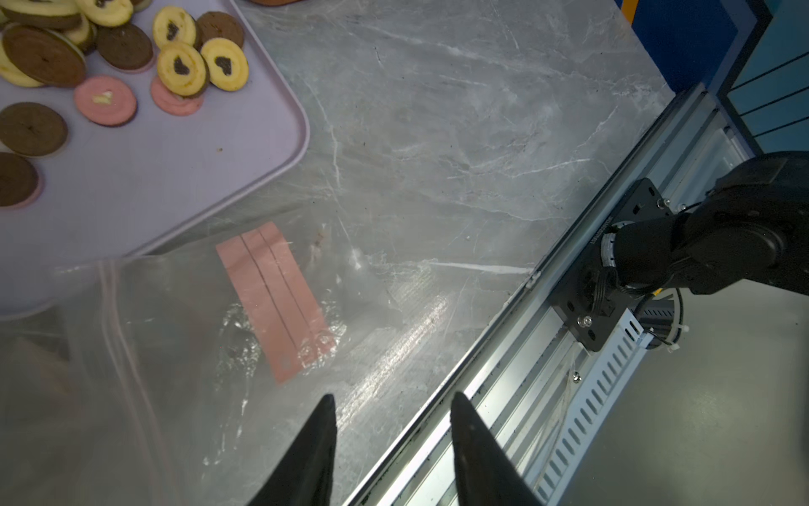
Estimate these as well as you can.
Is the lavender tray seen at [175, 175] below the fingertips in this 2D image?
no
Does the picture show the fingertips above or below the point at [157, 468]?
above
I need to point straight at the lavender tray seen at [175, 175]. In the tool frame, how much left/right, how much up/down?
left 15.1 centimetres, up 4.2 centimetres
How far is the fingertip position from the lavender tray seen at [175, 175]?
20.5 centimetres
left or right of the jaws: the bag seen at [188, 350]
left
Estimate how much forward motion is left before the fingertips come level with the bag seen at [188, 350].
7.5 centimetres
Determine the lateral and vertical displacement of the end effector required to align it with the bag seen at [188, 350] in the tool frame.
left 13.5 centimetres, down 5.1 centimetres
